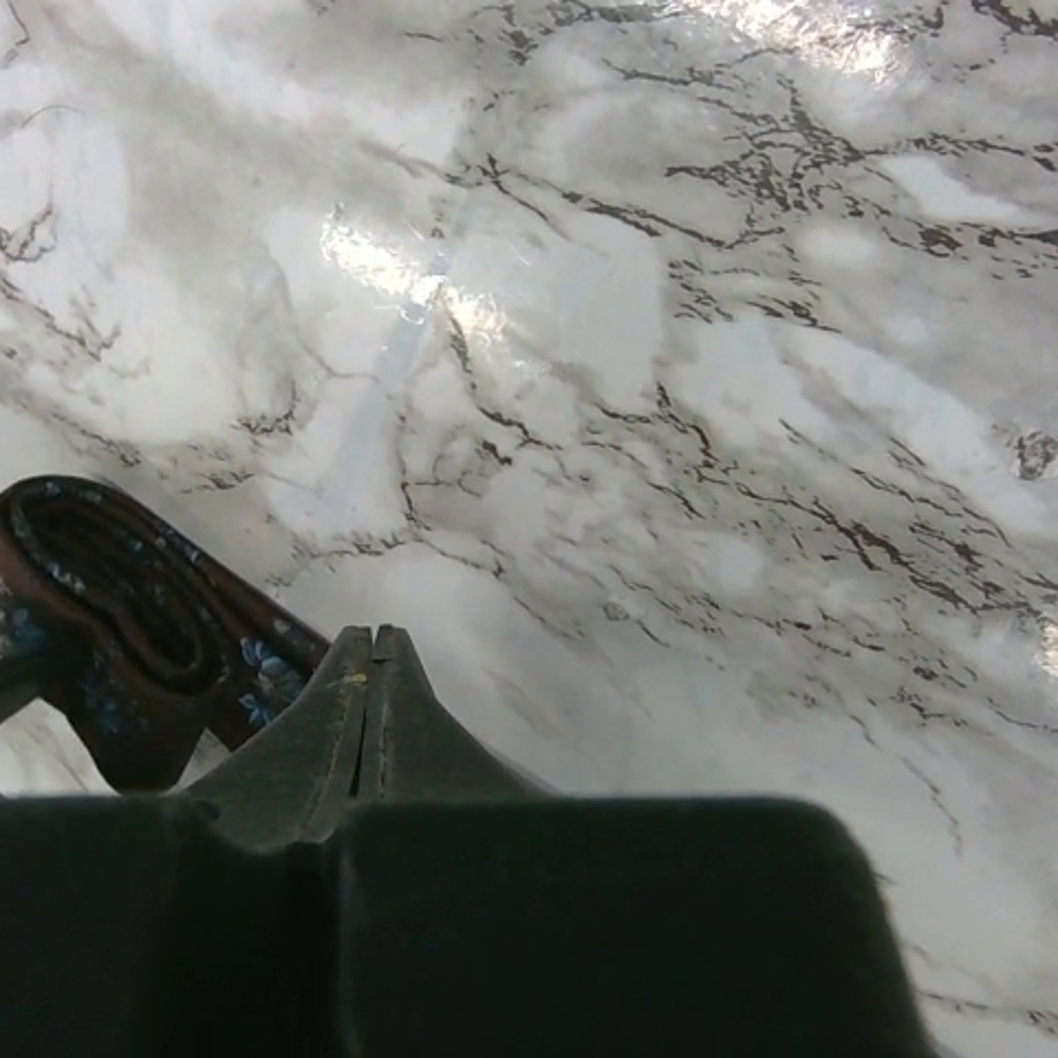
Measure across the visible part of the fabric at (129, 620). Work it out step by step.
Actual size ≈ 5.0 cm
Endpoints: (62, 713), (188, 541)
Apparent size = √((188 − 62)² + (713 − 541)²) = 213 px
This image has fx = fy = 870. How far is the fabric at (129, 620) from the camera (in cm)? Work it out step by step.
Depth = focal length × actual size / apparent size = 870 × 5.0 / 213 = 20.4 cm
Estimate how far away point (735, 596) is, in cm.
15.0
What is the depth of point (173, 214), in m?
0.183
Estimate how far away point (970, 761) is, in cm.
13.9
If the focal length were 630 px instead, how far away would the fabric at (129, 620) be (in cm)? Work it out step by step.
Depth = focal length × actual size / apparent size = 630 × 5.0 / 213 = 14.8 cm
